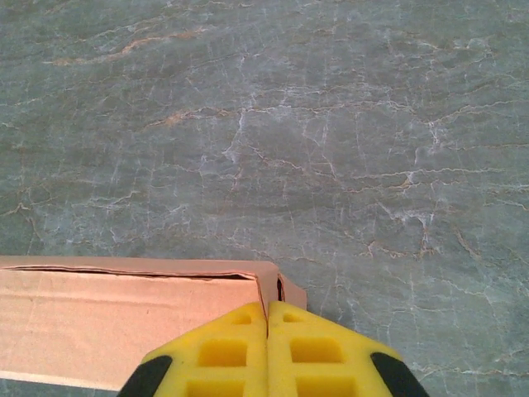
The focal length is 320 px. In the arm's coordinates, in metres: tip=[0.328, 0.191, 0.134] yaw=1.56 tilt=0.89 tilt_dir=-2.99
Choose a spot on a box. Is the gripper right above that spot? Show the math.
Box: pixel (81, 318)
Spot straight below the gripper: (305, 329)
Gap right in the picture ~ -0.071 m
Gap up in the picture ~ 0.000 m
Picture right, in the arm's axes = (cos(yaw), sin(yaw)) = (cos(1.56), sin(1.56)) = (0.011, 1.000)
Picture up, in the arm's axes = (-sin(yaw), cos(yaw)) = (-1.000, 0.011)
Move = gap right * picture right + gap up * picture up = -0.071 * (0.011, 1.000) + 0.000 * (-1.000, 0.011) = (-0.001, -0.071) m
Goal = tip + move = (0.328, 0.191) + (-0.001, -0.071) = (0.327, 0.120) m
Distance to move = sqrt((-0.001)**2 + (-0.071)**2) = 0.071 m
Lined up (within 0.02 m)? 0.071 >= 0.02, so no
